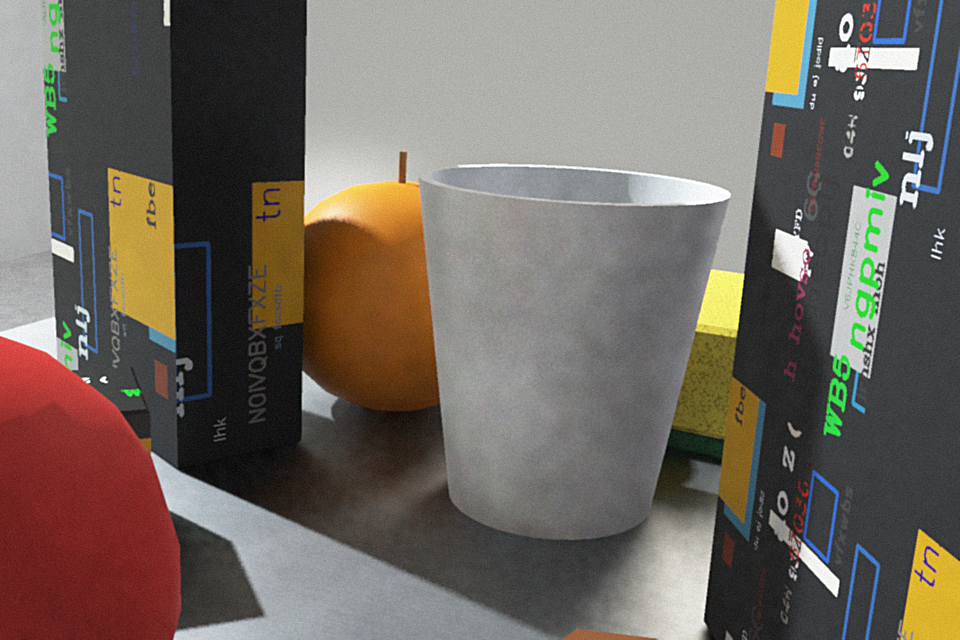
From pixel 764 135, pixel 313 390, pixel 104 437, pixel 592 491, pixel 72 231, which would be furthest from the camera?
pixel 313 390

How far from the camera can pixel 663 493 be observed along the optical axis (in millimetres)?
294

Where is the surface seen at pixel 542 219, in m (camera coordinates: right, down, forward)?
(0.014, -0.022, 0.233)

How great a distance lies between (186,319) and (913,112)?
0.642ft

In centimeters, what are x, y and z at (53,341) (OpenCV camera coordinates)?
(-16.4, 0.8, 40.5)

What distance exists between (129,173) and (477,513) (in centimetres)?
13.3

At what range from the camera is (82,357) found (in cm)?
33.6

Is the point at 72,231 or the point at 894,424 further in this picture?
the point at 72,231

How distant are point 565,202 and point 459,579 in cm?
8.8

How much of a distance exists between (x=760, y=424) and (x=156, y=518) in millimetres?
111

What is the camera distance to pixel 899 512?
151mm

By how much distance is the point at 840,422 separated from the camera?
0.551ft

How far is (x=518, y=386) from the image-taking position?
24.9 centimetres

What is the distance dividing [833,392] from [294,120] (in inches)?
6.89

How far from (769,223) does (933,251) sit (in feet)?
0.177

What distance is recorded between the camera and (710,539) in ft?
0.876

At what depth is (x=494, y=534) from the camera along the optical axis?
0.263 meters

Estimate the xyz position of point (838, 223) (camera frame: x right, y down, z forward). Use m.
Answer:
(0.058, -0.016, 0.170)

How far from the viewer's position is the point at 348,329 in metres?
0.313

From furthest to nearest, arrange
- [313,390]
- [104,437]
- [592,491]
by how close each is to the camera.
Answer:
[313,390] > [592,491] > [104,437]

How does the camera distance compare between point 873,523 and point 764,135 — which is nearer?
point 873,523

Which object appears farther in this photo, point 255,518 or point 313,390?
point 313,390

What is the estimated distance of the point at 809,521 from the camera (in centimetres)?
17.8
